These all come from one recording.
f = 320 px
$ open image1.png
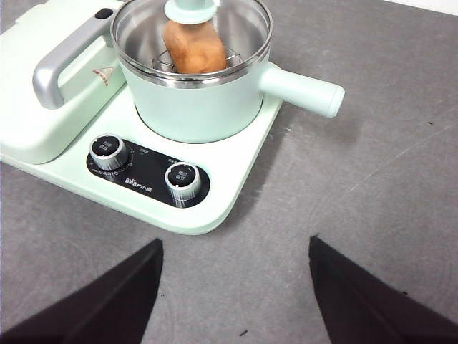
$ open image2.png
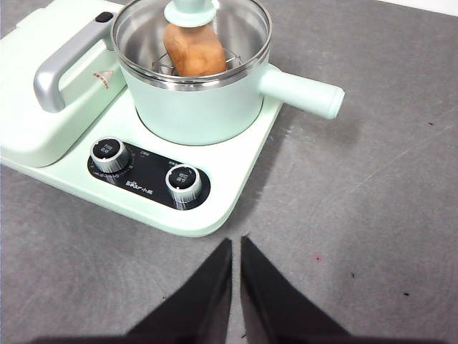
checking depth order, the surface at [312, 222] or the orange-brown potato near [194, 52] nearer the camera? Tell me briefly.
The orange-brown potato near [194, 52] is in front.
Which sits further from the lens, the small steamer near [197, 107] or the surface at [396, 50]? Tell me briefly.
The surface at [396, 50] is more distant.
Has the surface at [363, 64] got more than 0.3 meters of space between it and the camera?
Yes.
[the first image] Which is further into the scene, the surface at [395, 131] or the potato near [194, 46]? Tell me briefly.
The surface at [395, 131], it's more distant.
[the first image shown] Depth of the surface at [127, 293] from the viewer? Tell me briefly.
0.091 meters.
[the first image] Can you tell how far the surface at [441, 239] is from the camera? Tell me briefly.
I'd estimate 0.353 meters.
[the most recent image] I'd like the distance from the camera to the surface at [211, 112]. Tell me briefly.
Around 0.312 meters.
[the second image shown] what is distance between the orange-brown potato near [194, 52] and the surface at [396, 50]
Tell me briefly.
About 0.385 meters apart.
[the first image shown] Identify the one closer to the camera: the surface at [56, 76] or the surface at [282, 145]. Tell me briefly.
That would be the surface at [56, 76].
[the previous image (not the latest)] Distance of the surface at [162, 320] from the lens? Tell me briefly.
Somewhere near 0.307 meters.
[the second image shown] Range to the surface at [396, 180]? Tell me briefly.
Maybe 0.395 meters.
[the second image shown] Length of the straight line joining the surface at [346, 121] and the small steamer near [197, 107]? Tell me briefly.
0.241 meters or so.
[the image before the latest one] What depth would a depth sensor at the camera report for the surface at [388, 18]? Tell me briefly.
Depth: 0.583 meters.
